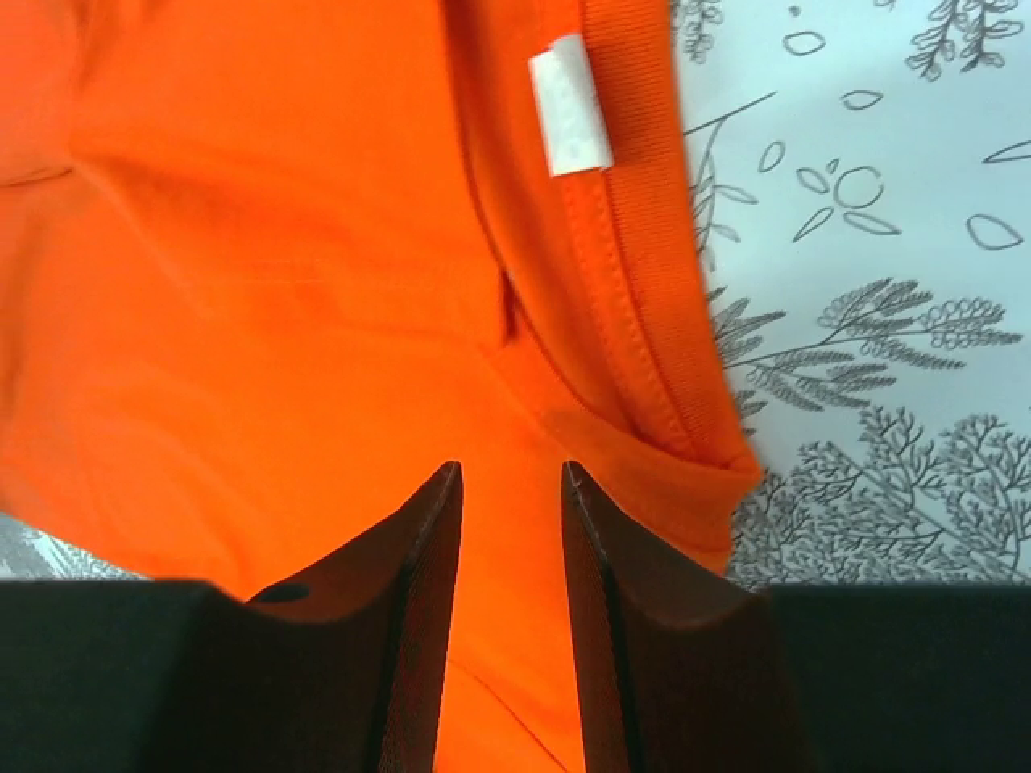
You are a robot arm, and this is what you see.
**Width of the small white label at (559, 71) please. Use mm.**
14 mm

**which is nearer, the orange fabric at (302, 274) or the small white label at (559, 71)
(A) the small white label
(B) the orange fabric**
A

